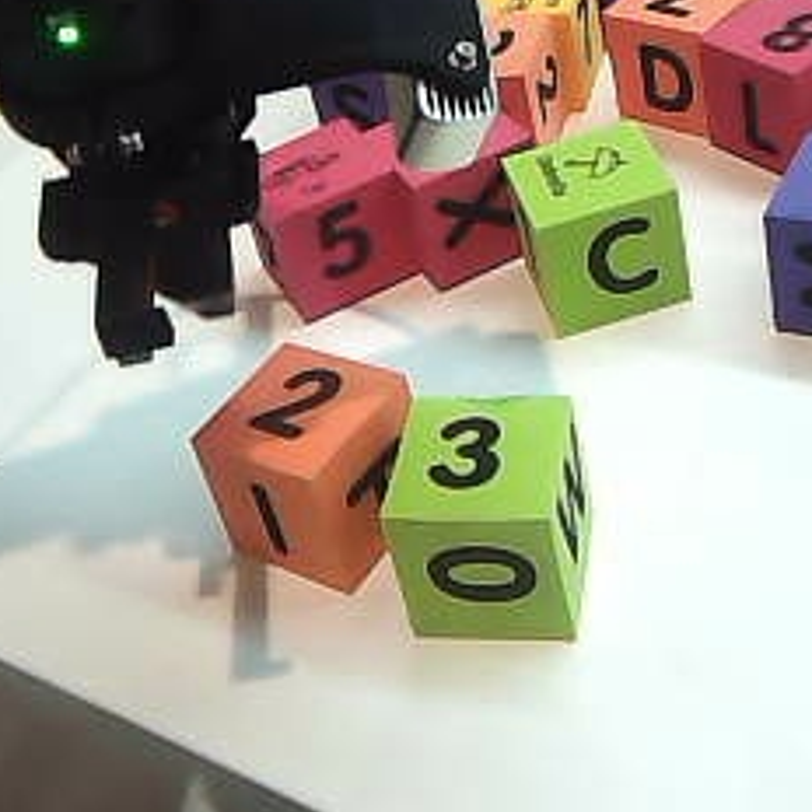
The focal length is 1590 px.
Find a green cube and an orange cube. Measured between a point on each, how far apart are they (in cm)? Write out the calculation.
Green cube: at (488, 519), depth ≈ 44.0 cm
Orange cube: at (299, 460), depth ≈ 47.6 cm
Gap in the image plane ≈ 5.6 cm
Depth gap = 47.6 - 44.0 = 3.6 cm
Total distance = sqrt(gap in the image plane^2 + depth gap^2) = sqrt(5.6^2 + 3.6^2) = 6.7 cm
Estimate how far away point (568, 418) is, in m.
0.465
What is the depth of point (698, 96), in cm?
63.8
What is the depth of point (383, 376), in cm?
50.0
